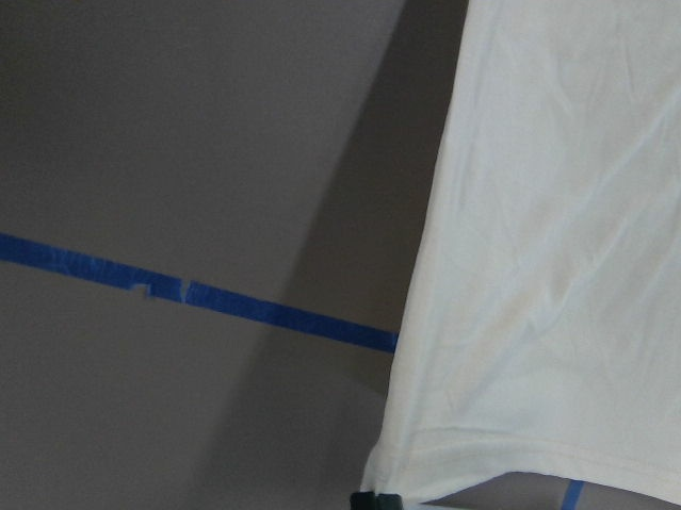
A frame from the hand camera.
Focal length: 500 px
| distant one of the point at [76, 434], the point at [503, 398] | point at [503, 398] |
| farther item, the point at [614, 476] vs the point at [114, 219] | point at [614, 476] |
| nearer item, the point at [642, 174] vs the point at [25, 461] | point at [25, 461] |
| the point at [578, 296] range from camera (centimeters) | 25.8 |
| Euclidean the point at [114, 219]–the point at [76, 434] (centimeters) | 9.0 |
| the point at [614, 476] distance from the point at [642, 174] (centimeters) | 17.1 |
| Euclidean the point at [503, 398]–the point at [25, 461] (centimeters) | 21.4 |
